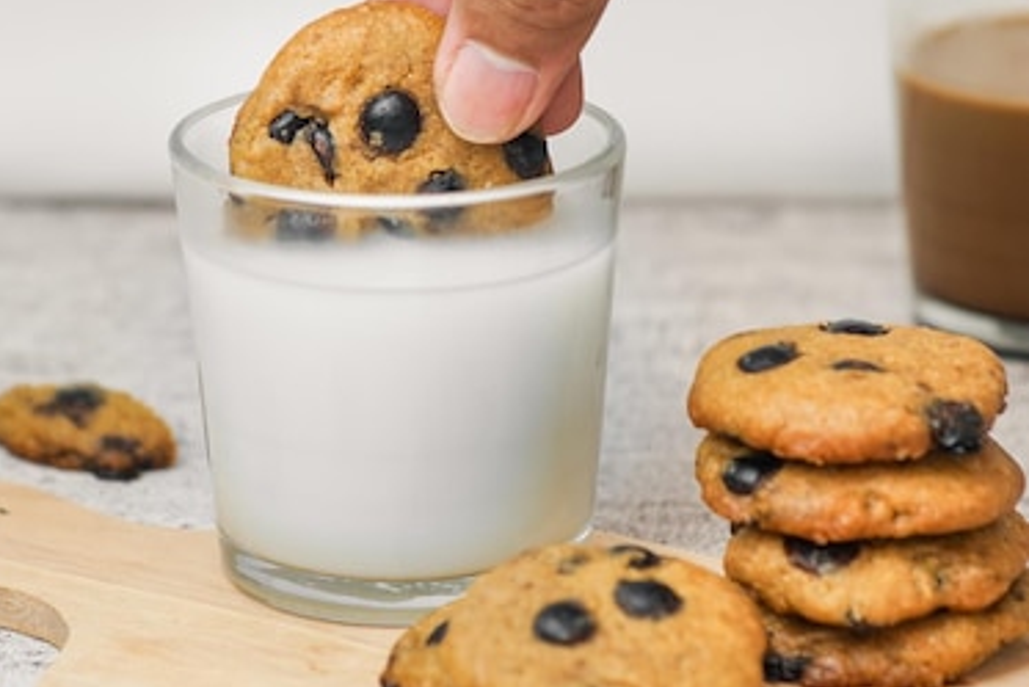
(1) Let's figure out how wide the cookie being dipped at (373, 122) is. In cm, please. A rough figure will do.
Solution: 6
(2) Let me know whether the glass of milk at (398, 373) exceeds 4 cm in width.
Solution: yes
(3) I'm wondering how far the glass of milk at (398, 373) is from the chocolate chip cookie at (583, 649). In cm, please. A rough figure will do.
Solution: 8
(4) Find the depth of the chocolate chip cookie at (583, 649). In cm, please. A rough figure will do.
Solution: 68
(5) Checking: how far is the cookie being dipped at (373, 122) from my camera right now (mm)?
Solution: 753
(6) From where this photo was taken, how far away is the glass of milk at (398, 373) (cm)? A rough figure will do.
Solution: 74
